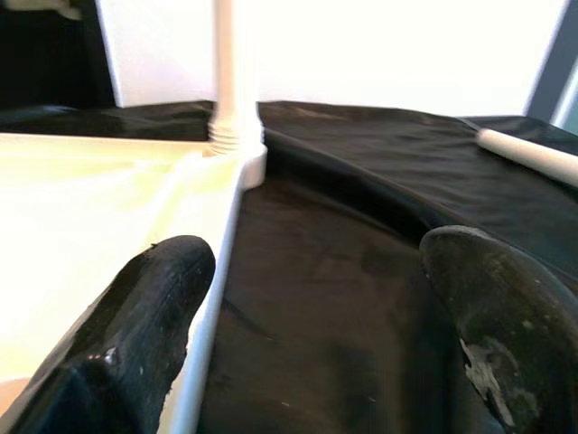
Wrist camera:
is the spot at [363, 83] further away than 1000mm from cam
No
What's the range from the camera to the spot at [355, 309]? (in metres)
Roughly 0.207m
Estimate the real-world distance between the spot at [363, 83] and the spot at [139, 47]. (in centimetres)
Roughly 37.5cm
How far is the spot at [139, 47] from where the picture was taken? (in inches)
Roughly 22.8in
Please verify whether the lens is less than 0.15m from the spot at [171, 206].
No
